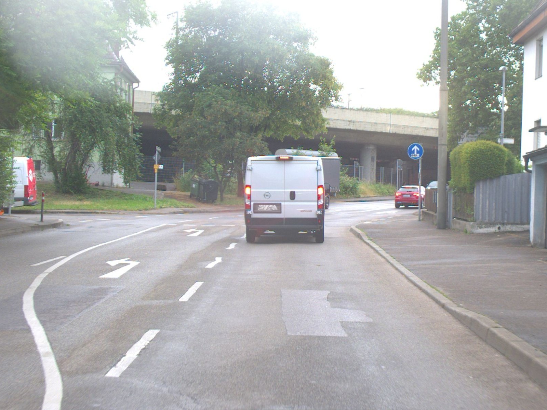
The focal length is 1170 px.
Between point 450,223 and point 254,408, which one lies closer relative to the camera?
point 254,408

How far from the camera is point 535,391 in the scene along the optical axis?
8.64 meters

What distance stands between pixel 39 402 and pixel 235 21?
67.6 m

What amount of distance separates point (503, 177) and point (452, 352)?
21.5 meters

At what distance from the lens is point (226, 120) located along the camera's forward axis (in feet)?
231

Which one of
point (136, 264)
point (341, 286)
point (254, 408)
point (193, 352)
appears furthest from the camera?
point (136, 264)

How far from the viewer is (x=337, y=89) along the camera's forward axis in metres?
77.8

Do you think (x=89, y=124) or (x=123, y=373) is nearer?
(x=123, y=373)

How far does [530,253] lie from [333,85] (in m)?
52.9

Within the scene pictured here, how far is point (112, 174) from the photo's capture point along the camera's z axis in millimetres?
71666

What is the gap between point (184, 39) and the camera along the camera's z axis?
75422 millimetres

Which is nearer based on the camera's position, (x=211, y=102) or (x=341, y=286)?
(x=341, y=286)

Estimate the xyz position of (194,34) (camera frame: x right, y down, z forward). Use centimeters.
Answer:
(-522, -1118, 7729)

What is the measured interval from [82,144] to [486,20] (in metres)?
23.2

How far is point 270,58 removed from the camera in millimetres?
73590

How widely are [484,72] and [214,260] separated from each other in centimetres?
4133

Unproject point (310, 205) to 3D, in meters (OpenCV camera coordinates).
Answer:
(0.91, 0.02, 28.94)

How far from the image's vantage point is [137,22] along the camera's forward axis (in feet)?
100

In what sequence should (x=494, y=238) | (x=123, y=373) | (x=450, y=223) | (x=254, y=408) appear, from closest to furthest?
(x=254, y=408) < (x=123, y=373) < (x=494, y=238) < (x=450, y=223)

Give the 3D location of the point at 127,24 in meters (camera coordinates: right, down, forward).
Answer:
(-3.47, -4.27, 27.90)

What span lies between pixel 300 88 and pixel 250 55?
4.23m

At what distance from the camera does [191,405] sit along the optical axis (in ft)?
26.6

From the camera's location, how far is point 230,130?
70429mm
